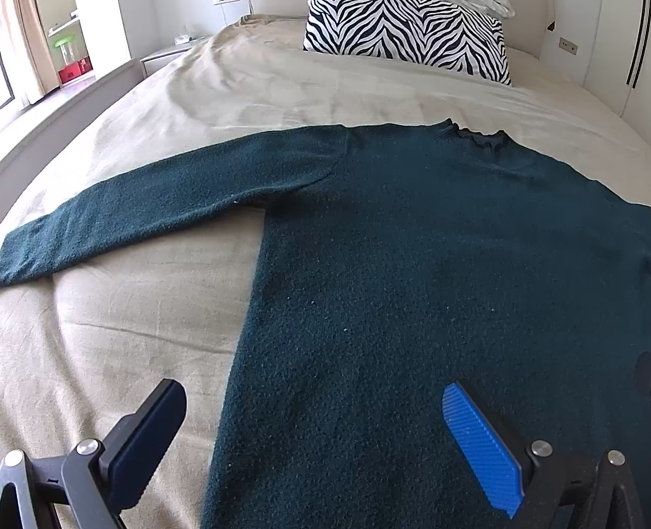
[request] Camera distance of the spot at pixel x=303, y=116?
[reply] 392 mm
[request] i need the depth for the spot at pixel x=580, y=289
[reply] 212 mm
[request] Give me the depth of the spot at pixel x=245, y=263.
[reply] 223 mm
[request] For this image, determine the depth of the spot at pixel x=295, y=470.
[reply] 133 mm
